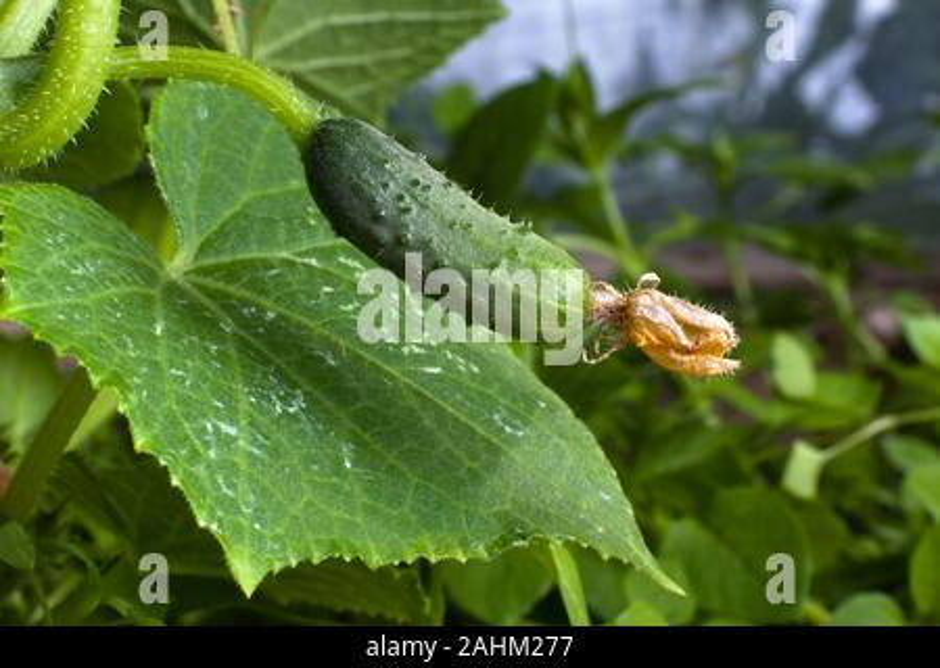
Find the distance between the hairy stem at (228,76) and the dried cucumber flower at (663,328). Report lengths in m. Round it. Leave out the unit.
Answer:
0.11
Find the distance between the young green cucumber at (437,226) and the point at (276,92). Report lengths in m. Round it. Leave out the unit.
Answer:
0.04
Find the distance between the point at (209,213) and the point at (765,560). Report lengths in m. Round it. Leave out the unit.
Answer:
0.19
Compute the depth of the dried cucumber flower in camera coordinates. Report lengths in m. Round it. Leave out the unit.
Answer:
0.50
